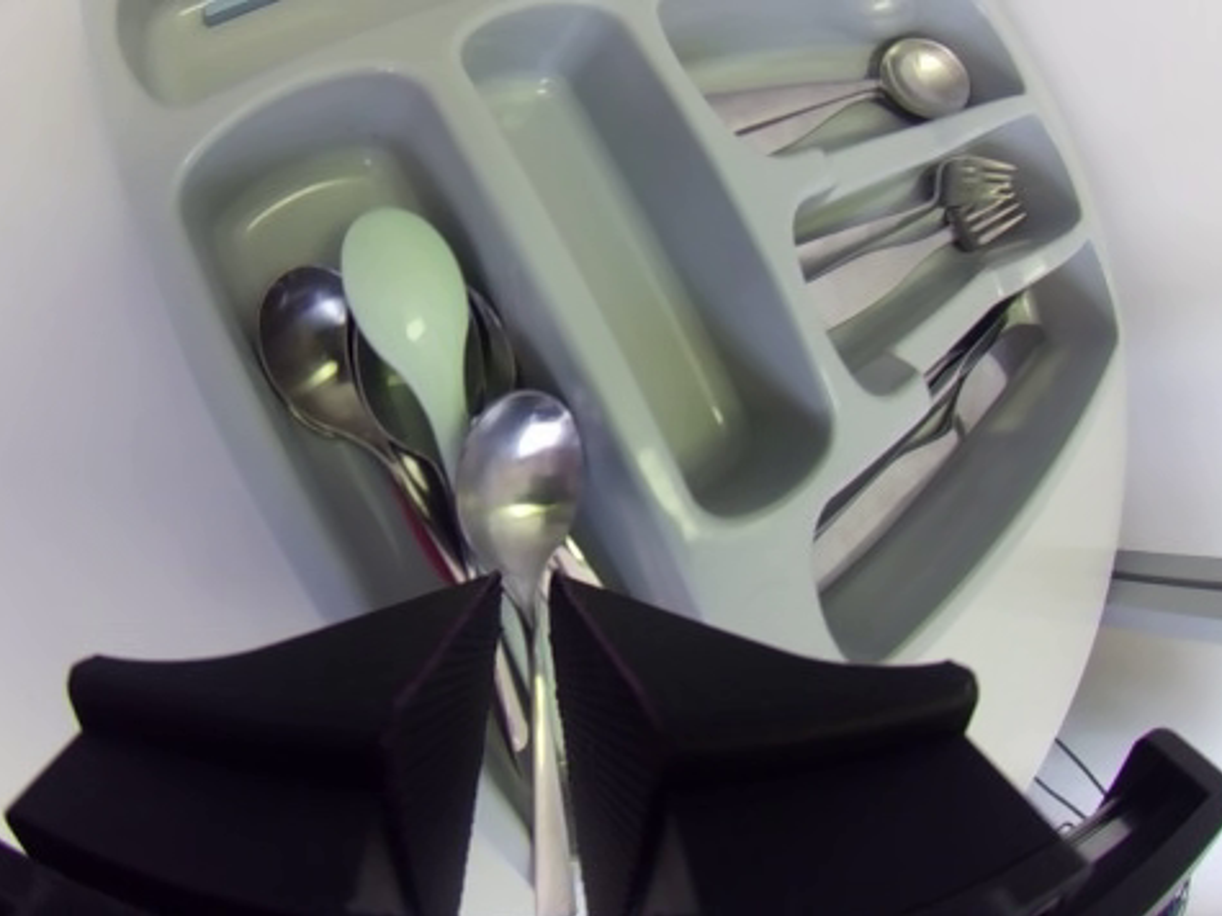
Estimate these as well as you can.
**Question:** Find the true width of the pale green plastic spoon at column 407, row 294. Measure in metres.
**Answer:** About 0.020 metres across.

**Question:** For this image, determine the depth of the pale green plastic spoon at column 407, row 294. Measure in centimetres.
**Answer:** About 11.2 centimetres.

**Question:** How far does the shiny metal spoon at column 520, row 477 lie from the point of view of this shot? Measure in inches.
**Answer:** That's 4.3 inches.

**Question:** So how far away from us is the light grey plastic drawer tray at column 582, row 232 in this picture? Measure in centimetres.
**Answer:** The depth is 14.2 centimetres.

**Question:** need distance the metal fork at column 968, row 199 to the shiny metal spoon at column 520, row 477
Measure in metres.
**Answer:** ~0.250 metres

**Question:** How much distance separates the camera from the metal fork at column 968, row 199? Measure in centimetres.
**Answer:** It's about 19.8 centimetres away.

